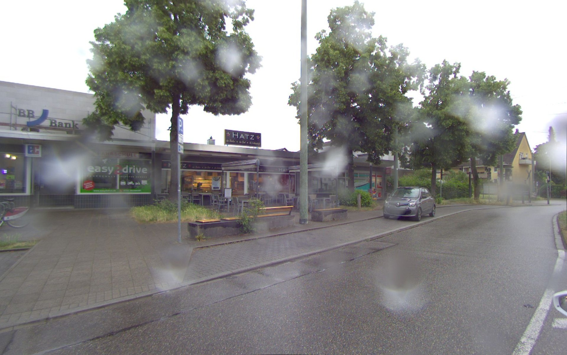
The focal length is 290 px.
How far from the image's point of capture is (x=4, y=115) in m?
14.6

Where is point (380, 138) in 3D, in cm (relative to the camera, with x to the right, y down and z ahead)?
(652, -275, 2004)

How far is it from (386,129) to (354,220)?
400 inches

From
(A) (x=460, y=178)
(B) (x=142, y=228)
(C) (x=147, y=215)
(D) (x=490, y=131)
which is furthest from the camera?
(A) (x=460, y=178)

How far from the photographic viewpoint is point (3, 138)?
46.7 ft

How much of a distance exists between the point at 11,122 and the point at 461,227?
807 inches

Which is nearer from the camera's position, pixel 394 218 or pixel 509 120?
pixel 394 218

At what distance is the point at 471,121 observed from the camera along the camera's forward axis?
22.1m

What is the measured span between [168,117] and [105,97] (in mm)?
2948

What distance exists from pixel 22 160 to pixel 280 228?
14962 mm

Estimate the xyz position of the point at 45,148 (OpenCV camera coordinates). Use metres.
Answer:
(-12.96, -1.61, 15.69)

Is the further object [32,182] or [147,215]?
[32,182]

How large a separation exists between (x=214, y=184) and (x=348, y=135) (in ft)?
32.6

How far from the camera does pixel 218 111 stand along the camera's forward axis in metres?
16.9

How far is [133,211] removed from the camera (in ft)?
42.1

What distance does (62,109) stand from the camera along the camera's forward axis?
622 inches

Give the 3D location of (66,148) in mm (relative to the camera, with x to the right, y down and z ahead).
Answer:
(-12214, -1647, 16170)

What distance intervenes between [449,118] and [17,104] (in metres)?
27.3

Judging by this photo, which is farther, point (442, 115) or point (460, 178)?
point (460, 178)

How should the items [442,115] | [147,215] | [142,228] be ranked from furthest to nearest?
[442,115], [147,215], [142,228]

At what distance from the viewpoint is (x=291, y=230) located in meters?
9.68

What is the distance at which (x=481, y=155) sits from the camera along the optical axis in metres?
30.4

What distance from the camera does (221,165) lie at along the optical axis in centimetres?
1738
